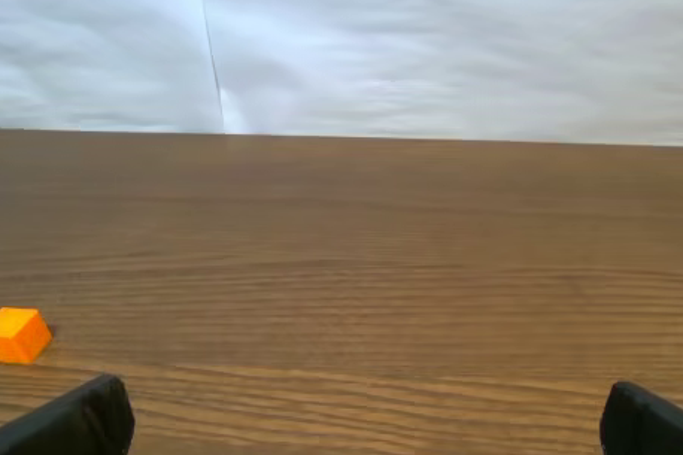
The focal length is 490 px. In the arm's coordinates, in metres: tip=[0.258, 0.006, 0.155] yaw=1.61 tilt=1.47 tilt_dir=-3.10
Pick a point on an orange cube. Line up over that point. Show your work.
Orange cube: at (14, 336)
Going straight down, the gripper lands: below the image
Error right in the image: about -0.233 m
Error up in the image: about 0.163 m
Image right, in the arm's axes = (cos(yaw), sin(yaw)) = (cos(1.61), sin(1.61)) = (-0.039, 0.999)
Image up, in the arm's axes = (-sin(yaw), cos(yaw)) = (-0.999, -0.039)
Move = error right * image right + error up * image up = -0.233 * (-0.039, 0.999) + 0.163 * (-0.999, -0.039) = (-0.154, -0.239) m
Target = tip + move = (0.258, 0.006) + (-0.154, -0.239) = (0.104, -0.233) m
Distance to move = sqrt((-0.154)^2 + (-0.239)^2) = 0.284 m
Lined up before moving (within 0.02 m)? 0.284 >= 0.02, so no
